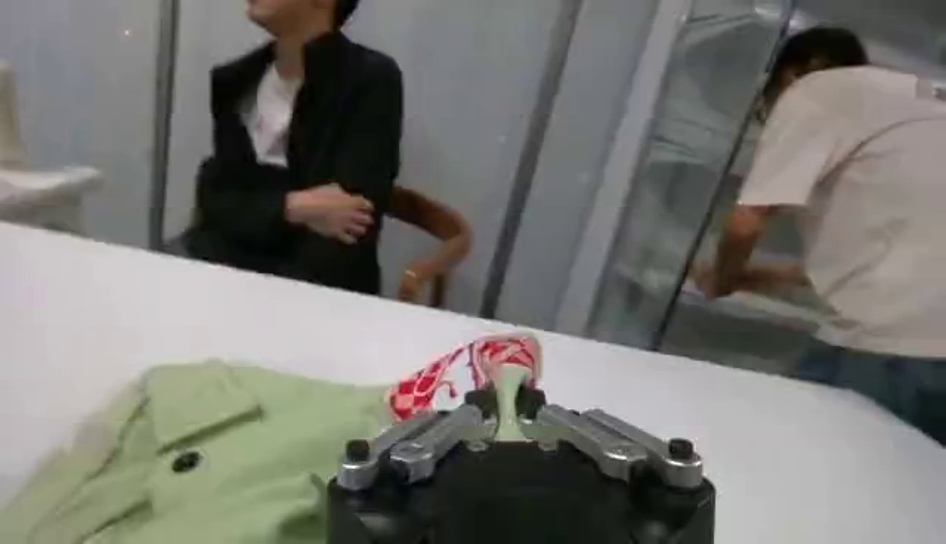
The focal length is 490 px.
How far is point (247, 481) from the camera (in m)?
0.276
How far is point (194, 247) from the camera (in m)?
0.941
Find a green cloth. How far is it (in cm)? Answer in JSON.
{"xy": [268, 423], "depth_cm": 33.1}
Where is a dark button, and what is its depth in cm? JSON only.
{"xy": [188, 460], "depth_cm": 29.1}
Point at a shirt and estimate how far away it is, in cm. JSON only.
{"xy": [852, 151], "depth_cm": 85.5}
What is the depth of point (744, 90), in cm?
112.7
